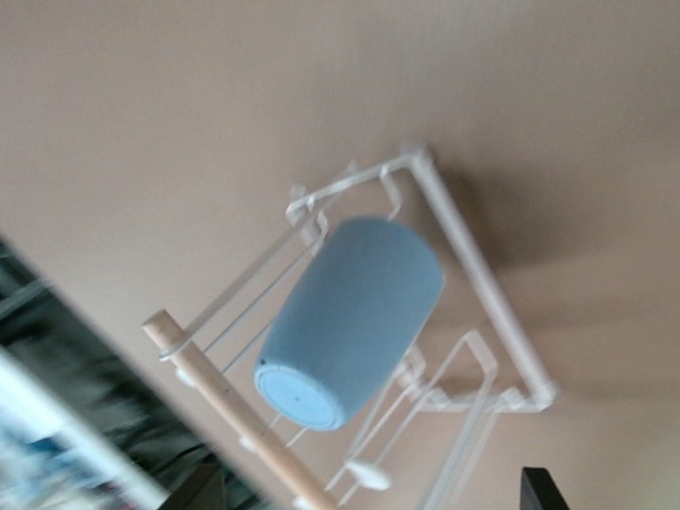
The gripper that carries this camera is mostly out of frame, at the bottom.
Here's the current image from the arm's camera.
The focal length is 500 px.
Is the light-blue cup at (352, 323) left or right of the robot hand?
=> For the light-blue cup at (352, 323), it's left.
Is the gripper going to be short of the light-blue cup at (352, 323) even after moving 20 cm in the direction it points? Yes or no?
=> No.
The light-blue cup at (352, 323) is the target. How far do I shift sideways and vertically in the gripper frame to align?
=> Move the gripper 1.4 cm to the left and 4.8 cm up.
